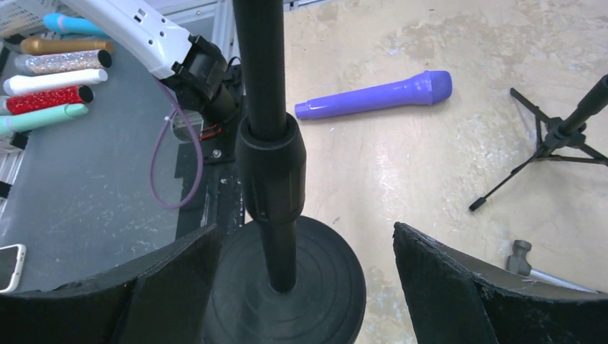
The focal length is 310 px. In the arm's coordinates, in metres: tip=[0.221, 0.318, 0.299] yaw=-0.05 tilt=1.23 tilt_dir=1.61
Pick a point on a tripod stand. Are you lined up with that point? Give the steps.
Tripod stand: pixel (564, 135)
Going straight down, the gripper lands at: (305, 231)
Gap right in the picture ≈ 0.240 m
Gap up in the picture ≈ 0.139 m
Picture right, in the arm's axes = (cos(yaw), sin(yaw)) = (cos(-0.05), sin(-0.05)) = (0.999, -0.050)
Picture up, in the arm's axes = (-sin(yaw), cos(yaw)) = (0.050, 0.999)
Move = gap right · picture right + gap up · picture up = 0.240 · (0.999, -0.050) + 0.139 · (0.050, 0.999) = (0.247, 0.127) m
Target = tip + move = (0.221, 0.318) + (0.247, 0.127) = (0.468, 0.445) m
Distance to move = √(0.247² + 0.127²) = 0.278 m
Lined up (within 0.02 m)? 0.278 ≥ 0.02, so no
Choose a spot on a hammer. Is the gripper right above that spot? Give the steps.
Hammer: pixel (518, 265)
Going straight down, the gripper lands at: (305, 231)
Gap right in the picture ≈ 0.185 m
Gap up in the picture ≈ 0.011 m (measured parallel to the ground, though from here the point appears below the landing spot)
Picture right, in the arm's axes = (cos(yaw), sin(yaw)) = (cos(-0.05), sin(-0.05)) = (0.999, -0.050)
Picture up, in the arm's axes = (-sin(yaw), cos(yaw)) = (0.050, 0.999)
Move = gap right · picture right + gap up · picture up = 0.185 · (0.999, -0.050) + 0.011 · (0.050, 0.999) = (0.185, 0.002) m
Target = tip + move = (0.221, 0.318) + (0.185, 0.002) = (0.406, 0.320) m
Distance to move = √(0.185² + 0.002²) = 0.185 m
Lined up (within 0.02 m)? 0.185 ≥ 0.02, so no
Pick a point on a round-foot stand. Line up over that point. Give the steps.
Round-foot stand: pixel (313, 314)
Going straight down, the gripper lands at: (305, 231)
Gap right in the picture ≈ -0.010 m (measured parallel to the ground, though from here the point appears right of the landing spot)
Gap up in the picture ≈ -0.038 m
Picture right, in the arm's axes = (cos(yaw), sin(yaw)) = (cos(-0.05), sin(-0.05)) = (0.999, -0.050)
Picture up, in the arm's axes = (-sin(yaw), cos(yaw)) = (0.050, 0.999)
Move = gap right · picture right + gap up · picture up = -0.010 · (0.999, -0.050) + (-0.038) · (0.050, 0.999) = (-0.012, -0.037) m
Target = tip + move = (0.221, 0.318) + (-0.012, -0.037) = (0.209, 0.281) m
Distance to move = √((-0.012)² + (-0.037)²) = 0.039 m
Lined up before moving (within 0.02 m)? 0.039 ≥ 0.02, so no
